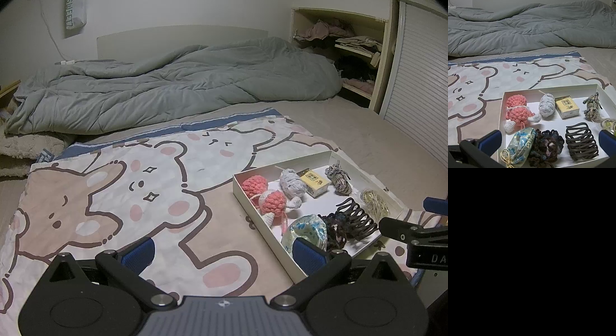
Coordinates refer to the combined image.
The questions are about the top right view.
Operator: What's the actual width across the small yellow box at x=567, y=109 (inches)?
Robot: approximately 2 inches
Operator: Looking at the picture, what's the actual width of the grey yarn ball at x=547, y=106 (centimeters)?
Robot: approximately 5 centimeters
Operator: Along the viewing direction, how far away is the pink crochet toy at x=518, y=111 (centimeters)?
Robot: approximately 38 centimeters
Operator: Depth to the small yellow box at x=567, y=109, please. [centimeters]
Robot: approximately 43 centimeters
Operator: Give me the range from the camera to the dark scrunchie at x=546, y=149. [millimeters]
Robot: approximately 293 millimeters
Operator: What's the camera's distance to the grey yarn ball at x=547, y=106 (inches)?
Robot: approximately 16 inches
